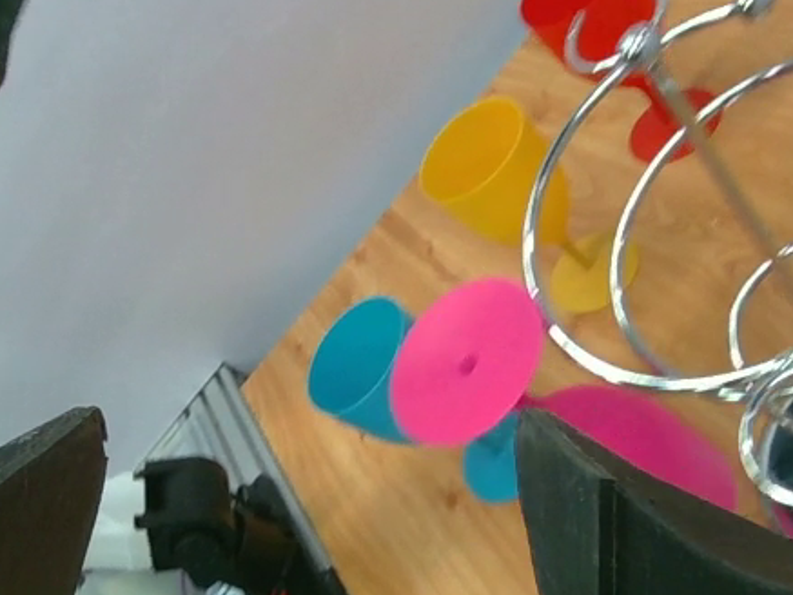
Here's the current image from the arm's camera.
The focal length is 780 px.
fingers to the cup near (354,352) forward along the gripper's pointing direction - 24.4cm
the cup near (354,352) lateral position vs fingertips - 1.5cm to the right
